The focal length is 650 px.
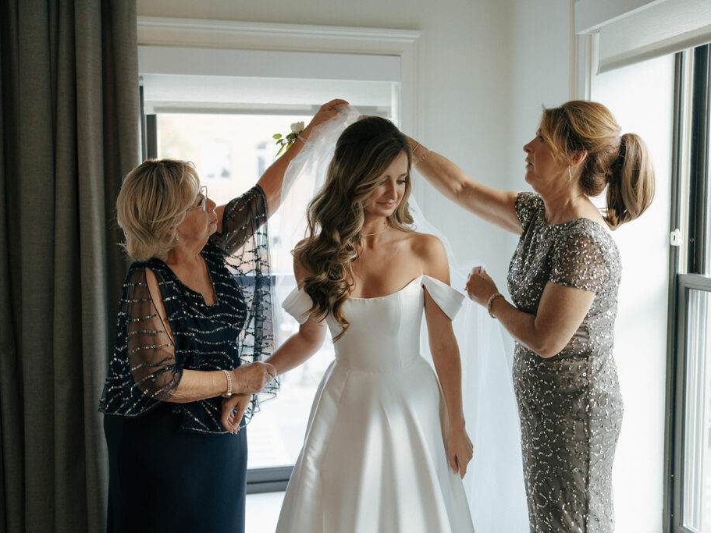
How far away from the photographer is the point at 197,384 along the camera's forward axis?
1727 millimetres

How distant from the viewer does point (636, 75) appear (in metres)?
2.33

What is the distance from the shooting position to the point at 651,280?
2.40 meters

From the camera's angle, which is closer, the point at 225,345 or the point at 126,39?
the point at 225,345

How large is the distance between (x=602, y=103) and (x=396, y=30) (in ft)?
3.04

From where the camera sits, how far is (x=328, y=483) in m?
1.75

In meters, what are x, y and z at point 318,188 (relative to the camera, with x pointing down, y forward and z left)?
(-0.24, 2.00, 0.11)

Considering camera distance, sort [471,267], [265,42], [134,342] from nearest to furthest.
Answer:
[134,342] → [471,267] → [265,42]

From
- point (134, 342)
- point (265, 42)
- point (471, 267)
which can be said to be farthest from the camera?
point (265, 42)

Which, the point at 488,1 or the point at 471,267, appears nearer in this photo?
the point at 471,267

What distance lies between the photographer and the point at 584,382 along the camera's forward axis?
173 cm

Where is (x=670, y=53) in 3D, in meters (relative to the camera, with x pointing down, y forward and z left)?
(-0.68, 2.05, -1.00)

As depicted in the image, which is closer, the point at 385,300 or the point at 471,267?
the point at 385,300

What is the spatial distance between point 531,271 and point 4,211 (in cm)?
195

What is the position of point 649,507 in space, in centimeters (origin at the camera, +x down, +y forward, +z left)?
(93, 248, -113)

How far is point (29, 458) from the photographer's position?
8.35ft

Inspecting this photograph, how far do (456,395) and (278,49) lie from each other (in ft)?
5.38

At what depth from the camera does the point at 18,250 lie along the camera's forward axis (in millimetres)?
2552

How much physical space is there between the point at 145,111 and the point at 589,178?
1.84 meters

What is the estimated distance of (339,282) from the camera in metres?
1.75

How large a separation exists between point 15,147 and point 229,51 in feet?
2.93

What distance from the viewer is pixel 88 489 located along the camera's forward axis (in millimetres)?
2559

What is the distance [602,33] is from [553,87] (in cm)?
33
